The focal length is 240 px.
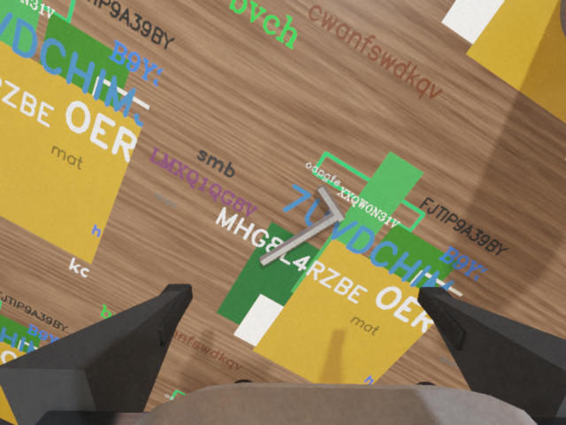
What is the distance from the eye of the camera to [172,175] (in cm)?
18.4

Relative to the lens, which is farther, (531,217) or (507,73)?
(531,217)

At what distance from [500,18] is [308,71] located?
0.113 metres

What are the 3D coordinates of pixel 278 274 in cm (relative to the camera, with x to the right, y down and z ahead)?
(-0.4, 5.2, 20.0)

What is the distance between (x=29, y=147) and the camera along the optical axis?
18.7 centimetres

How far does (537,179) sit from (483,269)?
0.072 metres

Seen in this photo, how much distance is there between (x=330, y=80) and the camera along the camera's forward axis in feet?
0.513

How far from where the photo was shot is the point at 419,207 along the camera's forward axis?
0.175 metres

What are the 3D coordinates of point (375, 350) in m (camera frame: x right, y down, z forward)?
(0.082, 0.122, 0.213)

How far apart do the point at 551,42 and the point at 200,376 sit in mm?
369

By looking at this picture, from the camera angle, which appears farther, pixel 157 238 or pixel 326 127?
pixel 157 238

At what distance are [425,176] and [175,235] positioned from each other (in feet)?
0.641

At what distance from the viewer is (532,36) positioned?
0.141 meters

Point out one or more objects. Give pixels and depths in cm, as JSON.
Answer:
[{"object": "hex key", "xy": [311, 229], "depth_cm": 17.9}]

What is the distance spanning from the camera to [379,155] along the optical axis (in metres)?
0.167

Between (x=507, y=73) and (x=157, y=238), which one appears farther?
(x=157, y=238)

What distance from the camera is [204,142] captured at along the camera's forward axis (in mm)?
175

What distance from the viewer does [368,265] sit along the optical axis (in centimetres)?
19.1
